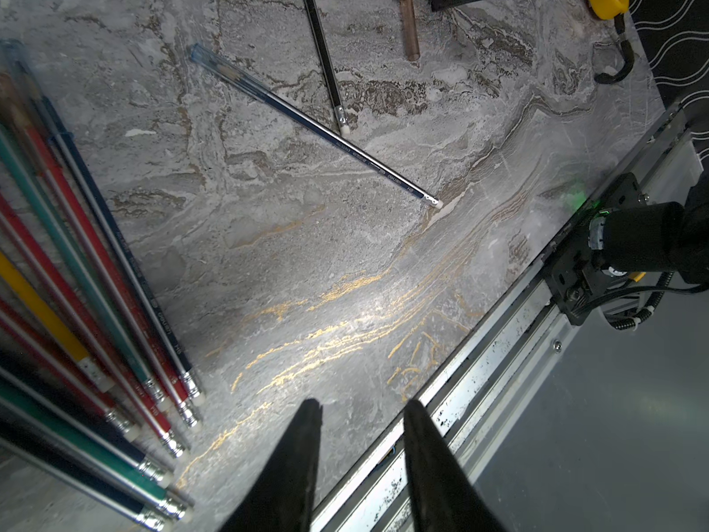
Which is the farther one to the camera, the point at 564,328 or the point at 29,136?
the point at 564,328

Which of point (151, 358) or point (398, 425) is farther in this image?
point (398, 425)

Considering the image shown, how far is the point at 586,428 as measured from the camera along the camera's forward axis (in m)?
0.30

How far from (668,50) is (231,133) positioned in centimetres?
60.6

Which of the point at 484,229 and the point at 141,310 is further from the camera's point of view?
the point at 484,229

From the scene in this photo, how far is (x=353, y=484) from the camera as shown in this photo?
21.2 centimetres

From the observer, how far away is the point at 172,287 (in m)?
0.17

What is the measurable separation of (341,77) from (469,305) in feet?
0.65

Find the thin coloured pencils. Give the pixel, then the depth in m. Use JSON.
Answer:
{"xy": [93, 290], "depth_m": 0.158}

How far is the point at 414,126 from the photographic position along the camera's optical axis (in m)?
0.24

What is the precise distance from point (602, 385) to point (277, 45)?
428mm

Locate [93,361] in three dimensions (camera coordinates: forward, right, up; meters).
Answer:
(0.159, -0.133, -0.046)

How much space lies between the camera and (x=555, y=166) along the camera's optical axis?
1.000ft

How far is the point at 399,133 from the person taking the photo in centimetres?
23.3

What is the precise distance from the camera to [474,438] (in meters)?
0.25

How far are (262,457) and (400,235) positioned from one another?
168 mm

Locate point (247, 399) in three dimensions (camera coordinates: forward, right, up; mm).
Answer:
(188, -65, -76)

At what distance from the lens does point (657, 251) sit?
0.855ft
